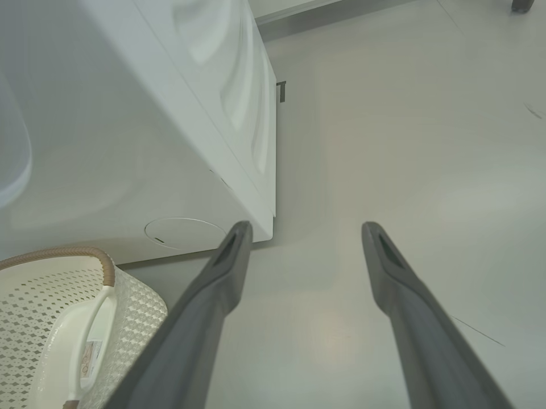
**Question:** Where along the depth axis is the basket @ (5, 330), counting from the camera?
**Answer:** 44.9 centimeters, roughly.

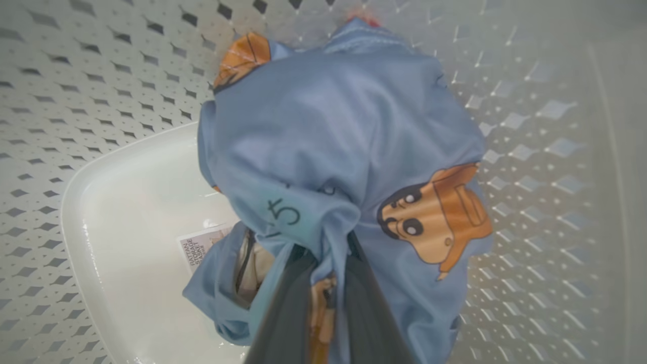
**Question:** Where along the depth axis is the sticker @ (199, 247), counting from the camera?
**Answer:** 14.1 centimeters, roughly.

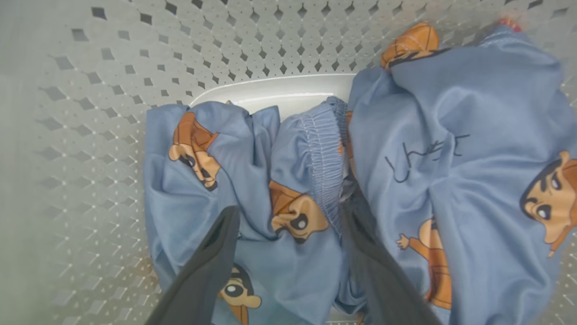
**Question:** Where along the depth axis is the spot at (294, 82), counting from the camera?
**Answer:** 16.8 centimeters, roughly.

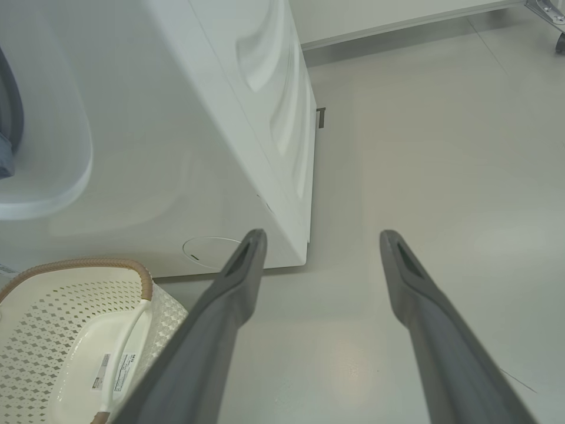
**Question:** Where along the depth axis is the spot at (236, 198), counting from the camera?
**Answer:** 33.0 centimeters, roughly.

